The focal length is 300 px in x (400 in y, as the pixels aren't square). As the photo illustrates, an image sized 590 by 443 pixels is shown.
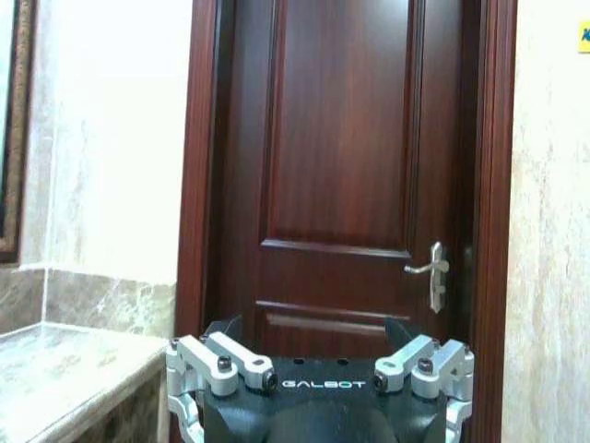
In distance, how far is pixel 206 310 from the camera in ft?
2.553

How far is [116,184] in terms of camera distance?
0.792m

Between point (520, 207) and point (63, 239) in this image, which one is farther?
point (63, 239)

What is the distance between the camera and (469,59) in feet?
2.624

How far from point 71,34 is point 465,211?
3.705 feet

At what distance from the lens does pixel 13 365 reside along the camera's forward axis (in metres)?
0.568

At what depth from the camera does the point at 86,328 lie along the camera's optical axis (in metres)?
0.763

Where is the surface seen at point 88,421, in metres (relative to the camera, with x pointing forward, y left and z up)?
(0.478, 0.344, -0.237)

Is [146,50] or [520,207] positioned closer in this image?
[520,207]

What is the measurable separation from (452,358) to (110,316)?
0.850 meters

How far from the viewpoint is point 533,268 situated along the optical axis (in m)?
0.719

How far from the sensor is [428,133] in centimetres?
83.9

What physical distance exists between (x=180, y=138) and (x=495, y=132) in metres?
0.792

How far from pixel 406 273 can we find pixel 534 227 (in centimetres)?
30.9

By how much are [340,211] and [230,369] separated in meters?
0.737

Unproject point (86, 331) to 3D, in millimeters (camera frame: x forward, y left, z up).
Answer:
(751, 547, -202)

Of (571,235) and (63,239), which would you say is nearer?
(571,235)

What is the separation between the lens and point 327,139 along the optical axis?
85.8 centimetres

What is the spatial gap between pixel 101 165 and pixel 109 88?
0.525 ft

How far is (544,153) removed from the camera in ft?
2.377

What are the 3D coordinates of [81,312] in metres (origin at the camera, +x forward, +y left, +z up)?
(0.766, 0.570, -0.169)
